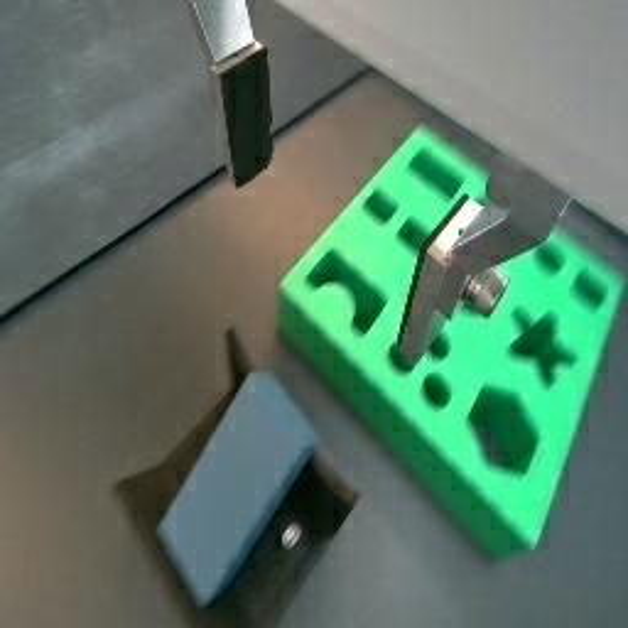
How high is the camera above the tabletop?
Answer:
30.4 centimeters
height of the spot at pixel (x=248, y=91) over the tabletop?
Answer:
21.3 centimeters
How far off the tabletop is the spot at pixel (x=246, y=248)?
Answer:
0.0 centimeters
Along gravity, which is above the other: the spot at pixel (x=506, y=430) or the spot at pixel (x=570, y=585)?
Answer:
The spot at pixel (x=506, y=430)
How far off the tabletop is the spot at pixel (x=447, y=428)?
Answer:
4.9 centimeters
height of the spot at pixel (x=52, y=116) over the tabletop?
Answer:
7.2 centimeters
